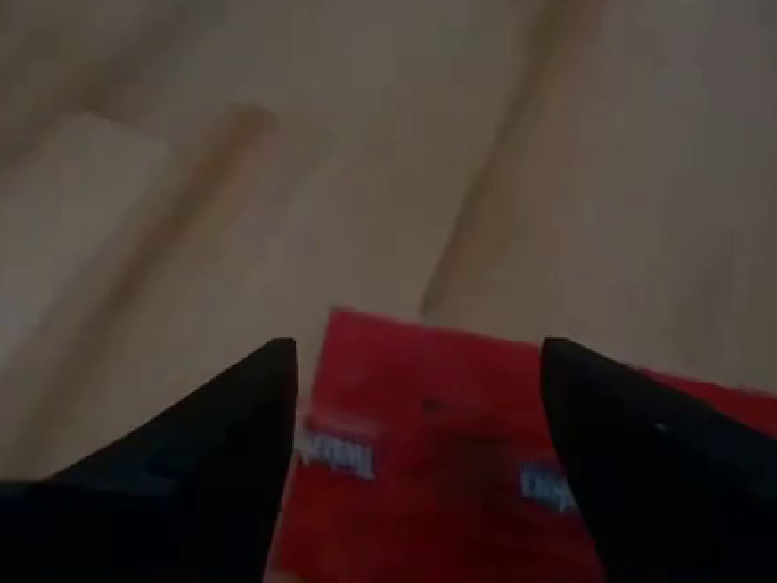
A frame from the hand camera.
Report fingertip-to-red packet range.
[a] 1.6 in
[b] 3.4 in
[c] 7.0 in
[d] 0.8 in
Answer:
a
